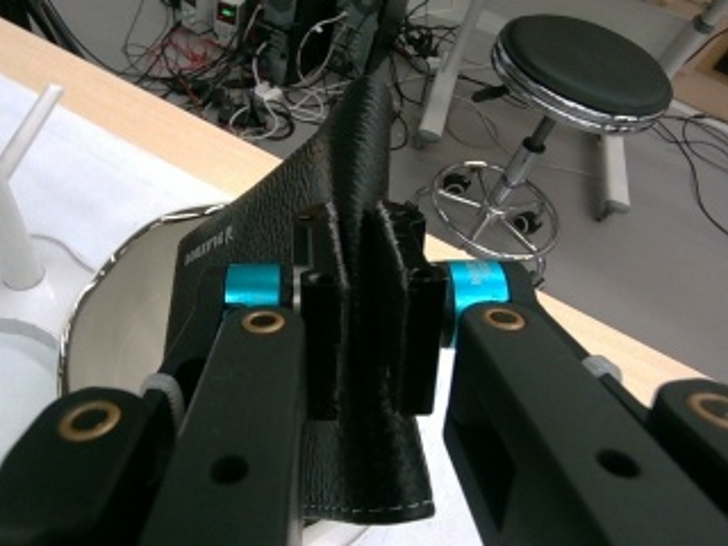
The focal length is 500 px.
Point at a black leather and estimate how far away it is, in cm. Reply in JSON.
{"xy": [569, 53], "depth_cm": 82.8}
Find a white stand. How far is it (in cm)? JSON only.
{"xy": [21, 294], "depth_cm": 25.9}
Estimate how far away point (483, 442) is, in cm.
7.4
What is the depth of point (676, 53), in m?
1.313
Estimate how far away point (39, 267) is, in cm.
26.2
